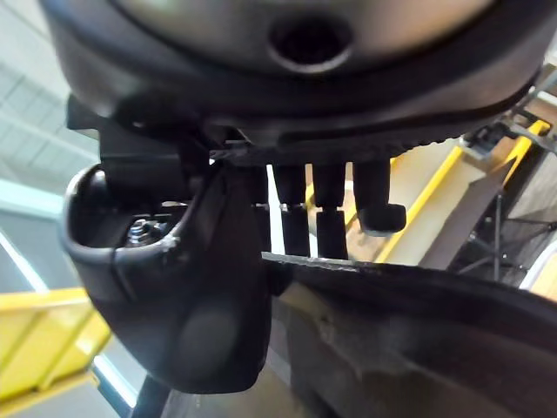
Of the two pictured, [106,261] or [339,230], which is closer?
[106,261]

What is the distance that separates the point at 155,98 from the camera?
0.171 feet

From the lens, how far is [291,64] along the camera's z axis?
0.047m

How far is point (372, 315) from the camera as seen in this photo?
0.070m

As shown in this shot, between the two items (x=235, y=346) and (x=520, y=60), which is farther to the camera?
(x=235, y=346)

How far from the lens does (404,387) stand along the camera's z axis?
7.3cm

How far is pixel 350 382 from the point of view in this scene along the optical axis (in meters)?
0.078

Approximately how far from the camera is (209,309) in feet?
0.220

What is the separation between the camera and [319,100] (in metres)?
0.052

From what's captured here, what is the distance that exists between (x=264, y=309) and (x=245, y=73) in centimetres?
6.5

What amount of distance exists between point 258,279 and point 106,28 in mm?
67

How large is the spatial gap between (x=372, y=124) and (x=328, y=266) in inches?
1.61

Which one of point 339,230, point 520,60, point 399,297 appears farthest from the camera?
point 339,230

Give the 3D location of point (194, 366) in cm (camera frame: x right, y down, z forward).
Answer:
(-2.4, 4.0, 6.9)

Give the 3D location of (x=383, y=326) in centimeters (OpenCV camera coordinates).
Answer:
(2.6, 3.0, 7.0)

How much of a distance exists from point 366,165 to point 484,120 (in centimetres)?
5.8

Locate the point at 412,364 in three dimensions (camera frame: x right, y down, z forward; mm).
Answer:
(36, 42, 73)

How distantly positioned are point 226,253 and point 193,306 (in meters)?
0.015

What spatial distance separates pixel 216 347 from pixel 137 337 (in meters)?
0.020

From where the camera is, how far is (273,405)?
0.084 m

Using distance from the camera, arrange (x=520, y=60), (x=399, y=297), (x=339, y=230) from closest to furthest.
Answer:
(x=520, y=60)
(x=399, y=297)
(x=339, y=230)

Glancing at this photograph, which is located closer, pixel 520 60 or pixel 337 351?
pixel 520 60

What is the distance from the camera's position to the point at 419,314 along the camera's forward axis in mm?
66
